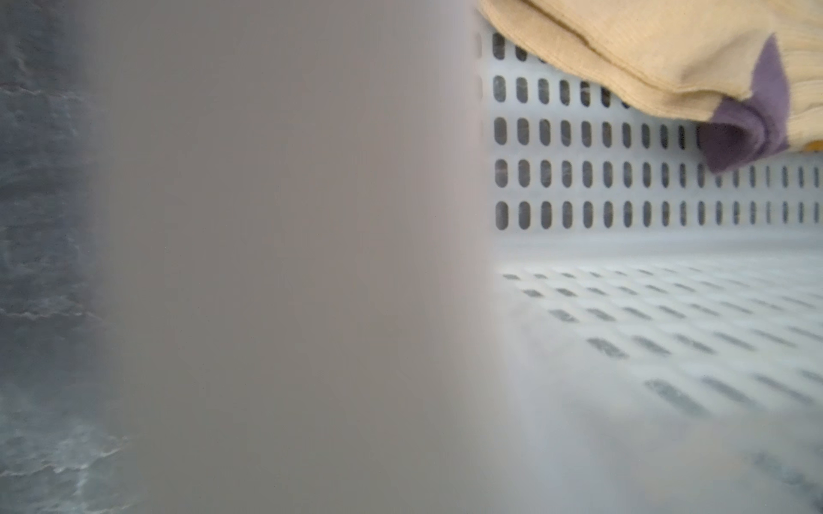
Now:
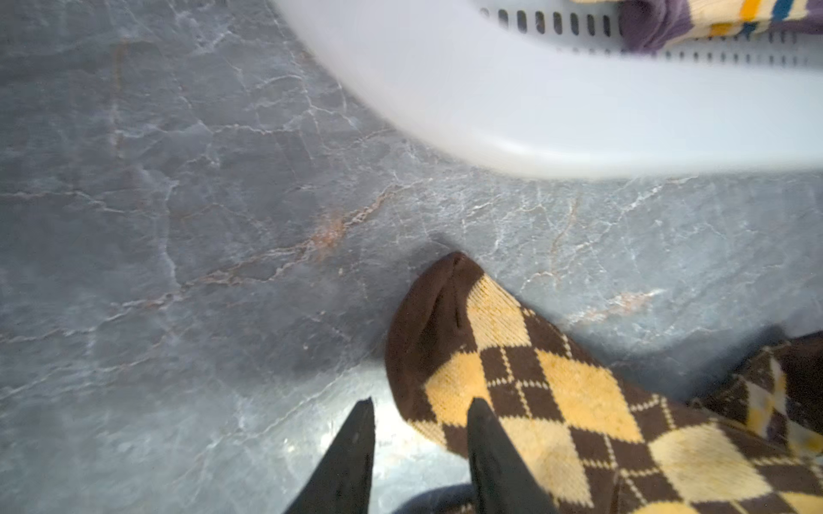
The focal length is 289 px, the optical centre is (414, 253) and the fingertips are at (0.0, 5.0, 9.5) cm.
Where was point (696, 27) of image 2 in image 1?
[792, 147]
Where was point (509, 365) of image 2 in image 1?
out of view
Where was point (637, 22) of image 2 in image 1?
[723, 145]
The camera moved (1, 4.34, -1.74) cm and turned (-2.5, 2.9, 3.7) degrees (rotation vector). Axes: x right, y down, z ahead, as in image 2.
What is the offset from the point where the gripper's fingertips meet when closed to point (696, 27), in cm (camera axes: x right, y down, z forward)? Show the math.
Match in image 1: (792, 147)
Lens distortion: small, but non-square pixels can throw off triangulation
Depth ≈ 14.5 cm
Right of the camera ≈ 14.2 cm
Down from the camera ≈ -10.7 cm
Offset = (right, down, depth) - fingertips = (14.2, -10.7, 14.5) - (0.0, 5.0, 9.5) = (14.2, -15.7, 5.0) cm
Between the fingers? no
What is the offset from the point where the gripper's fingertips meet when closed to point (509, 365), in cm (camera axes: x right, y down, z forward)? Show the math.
Match in image 1: out of view, so can't triangulate
Depth ≈ 14.0 cm
Right of the camera ≈ 4.6 cm
Down from the camera ≈ 5.1 cm
Offset = (right, down, depth) - fingertips = (4.6, 5.1, 14.0) - (0.0, 5.0, 9.5) = (4.6, 0.1, 4.5) cm
Between the fingers? no
